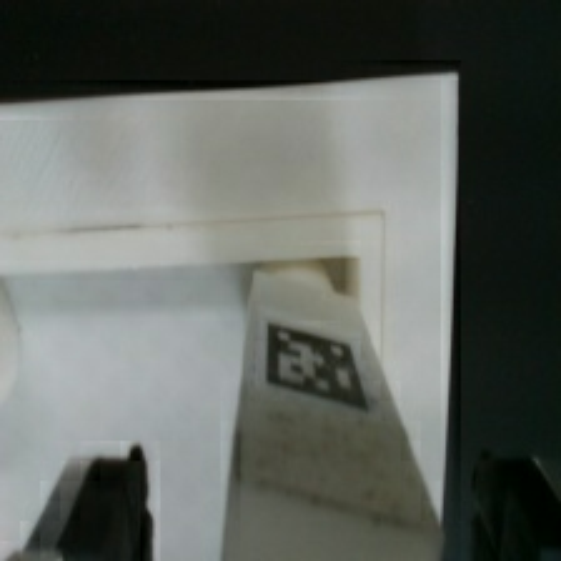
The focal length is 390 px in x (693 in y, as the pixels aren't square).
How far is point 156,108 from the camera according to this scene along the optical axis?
10.8cm

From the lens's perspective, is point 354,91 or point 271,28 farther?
point 271,28

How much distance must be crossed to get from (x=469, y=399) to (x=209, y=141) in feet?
0.370

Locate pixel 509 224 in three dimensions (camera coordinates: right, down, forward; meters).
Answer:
(0.082, -0.011, 0.144)

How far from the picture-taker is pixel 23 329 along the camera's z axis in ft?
0.466

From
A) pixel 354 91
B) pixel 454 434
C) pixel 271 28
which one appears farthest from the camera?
pixel 454 434

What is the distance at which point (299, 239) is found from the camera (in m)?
0.114

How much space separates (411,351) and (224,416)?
7.0cm

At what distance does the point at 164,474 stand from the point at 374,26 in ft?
0.391

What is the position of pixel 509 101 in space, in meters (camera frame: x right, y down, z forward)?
(0.078, -0.034, 0.138)

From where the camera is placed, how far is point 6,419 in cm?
14.7

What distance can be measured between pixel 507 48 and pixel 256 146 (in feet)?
0.297

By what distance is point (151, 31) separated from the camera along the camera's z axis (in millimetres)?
131

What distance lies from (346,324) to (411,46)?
67mm

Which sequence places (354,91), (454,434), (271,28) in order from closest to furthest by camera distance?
(354,91) < (271,28) < (454,434)

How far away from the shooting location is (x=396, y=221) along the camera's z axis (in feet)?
0.375

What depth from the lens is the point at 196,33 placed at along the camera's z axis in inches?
5.18

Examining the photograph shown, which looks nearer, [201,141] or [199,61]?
[201,141]

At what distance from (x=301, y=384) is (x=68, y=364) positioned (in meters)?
0.106

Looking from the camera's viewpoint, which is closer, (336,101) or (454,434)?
(336,101)

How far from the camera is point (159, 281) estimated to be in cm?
14.1

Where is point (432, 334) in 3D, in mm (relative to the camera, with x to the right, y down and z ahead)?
(44, 10, 119)

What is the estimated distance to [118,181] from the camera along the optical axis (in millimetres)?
110
